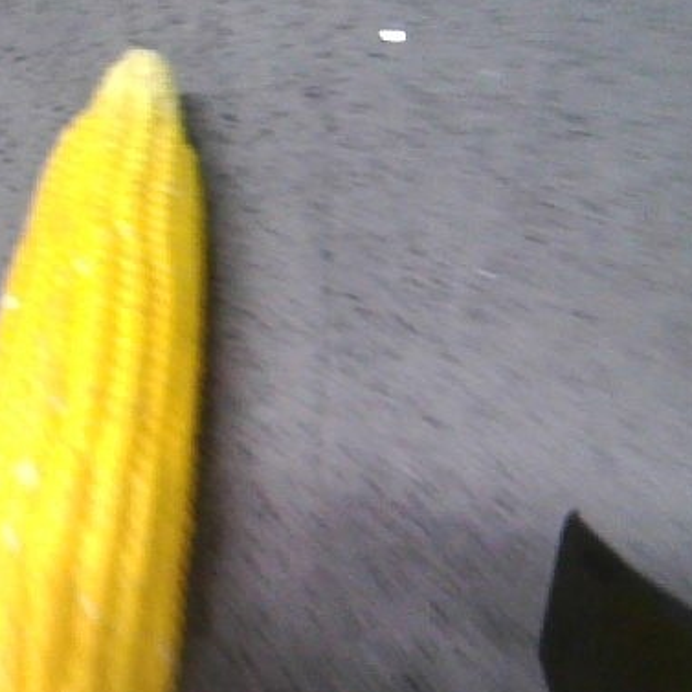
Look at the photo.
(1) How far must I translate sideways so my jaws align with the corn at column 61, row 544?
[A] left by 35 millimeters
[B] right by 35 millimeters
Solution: [A]
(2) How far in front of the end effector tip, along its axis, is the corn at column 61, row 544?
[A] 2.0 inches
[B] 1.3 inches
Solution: [A]
